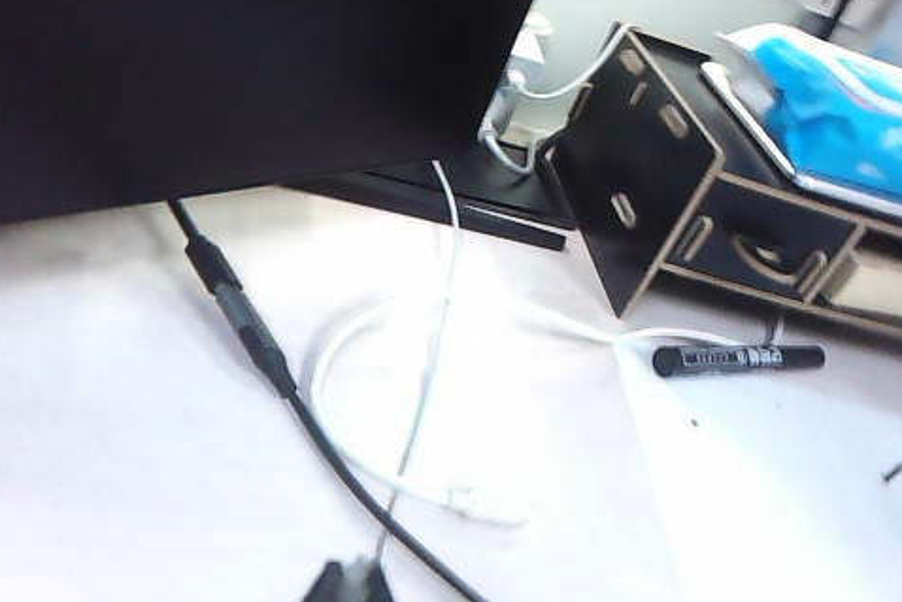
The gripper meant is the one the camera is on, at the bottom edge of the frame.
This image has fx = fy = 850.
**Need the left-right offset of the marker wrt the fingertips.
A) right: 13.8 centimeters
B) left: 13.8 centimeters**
A

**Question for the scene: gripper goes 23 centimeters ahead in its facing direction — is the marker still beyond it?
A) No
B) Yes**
B

